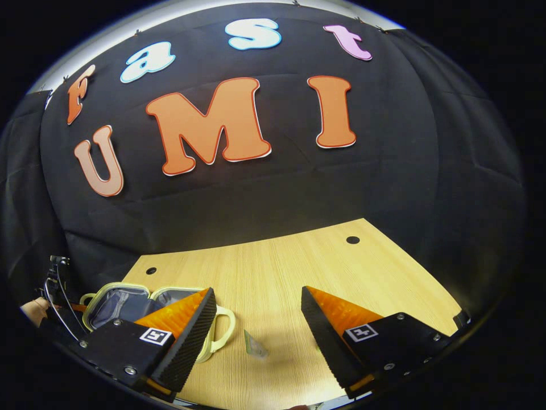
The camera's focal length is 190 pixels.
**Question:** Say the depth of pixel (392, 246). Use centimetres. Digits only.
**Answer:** 55.7

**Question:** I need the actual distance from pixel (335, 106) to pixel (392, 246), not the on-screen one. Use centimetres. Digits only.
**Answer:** 58.4

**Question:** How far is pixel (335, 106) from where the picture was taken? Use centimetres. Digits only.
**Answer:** 49.9

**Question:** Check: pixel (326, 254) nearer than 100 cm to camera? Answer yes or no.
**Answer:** yes

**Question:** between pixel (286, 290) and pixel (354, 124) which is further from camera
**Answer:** pixel (354, 124)

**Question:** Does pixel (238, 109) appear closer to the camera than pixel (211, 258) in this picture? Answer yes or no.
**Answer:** yes

